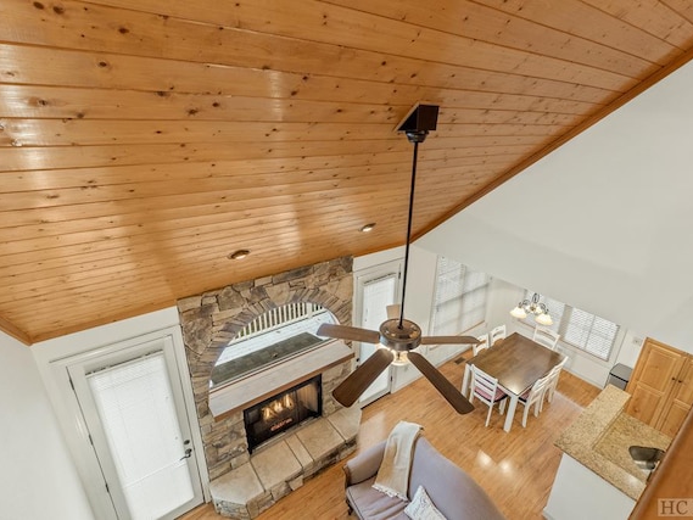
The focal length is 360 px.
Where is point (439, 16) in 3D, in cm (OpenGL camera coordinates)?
(35, 91, -133)

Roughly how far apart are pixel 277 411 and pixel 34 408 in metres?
2.54

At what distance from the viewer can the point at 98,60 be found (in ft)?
3.47

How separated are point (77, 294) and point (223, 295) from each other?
3.89 ft

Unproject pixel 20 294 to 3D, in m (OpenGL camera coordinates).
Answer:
(-1.94, -0.20, -2.13)

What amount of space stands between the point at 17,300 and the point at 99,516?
250cm

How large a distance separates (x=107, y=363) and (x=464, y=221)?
3.80m

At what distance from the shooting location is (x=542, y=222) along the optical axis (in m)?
3.35

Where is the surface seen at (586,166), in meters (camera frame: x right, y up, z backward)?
(2.00, 0.78, -2.97)

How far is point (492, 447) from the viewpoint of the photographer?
4790 millimetres

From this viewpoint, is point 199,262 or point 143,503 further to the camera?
point 143,503

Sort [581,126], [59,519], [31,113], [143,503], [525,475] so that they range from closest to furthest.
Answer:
[31,113] → [59,519] → [581,126] → [143,503] → [525,475]

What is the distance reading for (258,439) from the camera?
437cm

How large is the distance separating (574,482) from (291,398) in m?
3.17

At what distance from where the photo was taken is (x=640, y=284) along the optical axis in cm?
286

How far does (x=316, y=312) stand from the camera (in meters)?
5.03

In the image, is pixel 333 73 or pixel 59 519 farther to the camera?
pixel 59 519

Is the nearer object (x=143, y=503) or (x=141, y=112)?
(x=141, y=112)

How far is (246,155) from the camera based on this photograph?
1731 millimetres

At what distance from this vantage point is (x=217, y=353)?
3.61 meters

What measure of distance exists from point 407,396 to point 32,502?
4.70 meters

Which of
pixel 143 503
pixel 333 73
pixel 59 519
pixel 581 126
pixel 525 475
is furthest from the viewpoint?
pixel 525 475

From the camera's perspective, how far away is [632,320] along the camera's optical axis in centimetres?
296
